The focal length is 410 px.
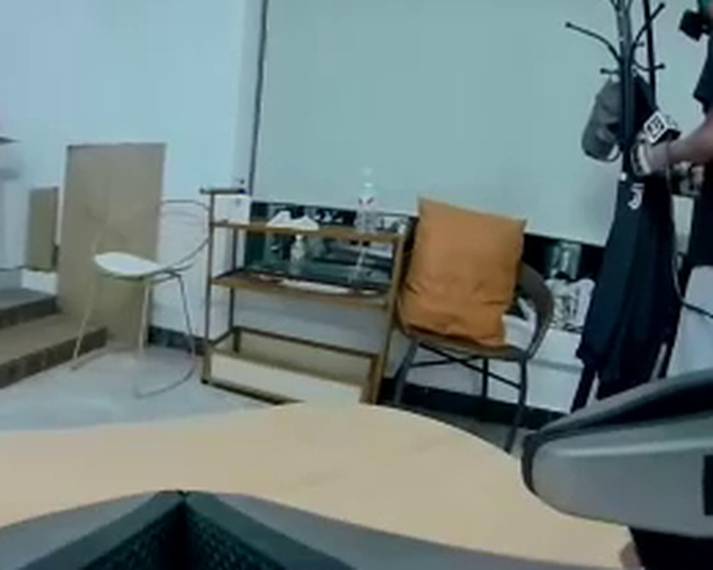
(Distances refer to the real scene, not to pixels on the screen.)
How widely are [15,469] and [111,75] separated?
6.726ft

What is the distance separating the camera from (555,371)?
5.650ft

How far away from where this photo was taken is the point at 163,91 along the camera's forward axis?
1666 mm

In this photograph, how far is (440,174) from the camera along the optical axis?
1828 millimetres

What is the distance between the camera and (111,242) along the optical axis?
5.692 ft

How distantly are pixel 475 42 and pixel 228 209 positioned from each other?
127.2cm

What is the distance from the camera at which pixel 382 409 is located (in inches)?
23.89

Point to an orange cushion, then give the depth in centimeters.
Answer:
[464,272], 149.0 centimeters

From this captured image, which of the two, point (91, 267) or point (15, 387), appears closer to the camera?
point (15, 387)

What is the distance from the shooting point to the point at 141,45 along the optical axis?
1640mm

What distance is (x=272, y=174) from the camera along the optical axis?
1.885m

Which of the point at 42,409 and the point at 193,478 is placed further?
the point at 42,409

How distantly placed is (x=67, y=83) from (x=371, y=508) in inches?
92.78

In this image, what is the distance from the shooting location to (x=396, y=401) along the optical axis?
53.00 inches

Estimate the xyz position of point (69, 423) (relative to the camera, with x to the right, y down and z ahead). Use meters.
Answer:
(-0.847, 0.444, 1.021)

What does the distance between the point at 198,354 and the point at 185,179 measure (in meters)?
0.825

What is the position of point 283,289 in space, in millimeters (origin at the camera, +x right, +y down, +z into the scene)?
(-247, 14, 1455)
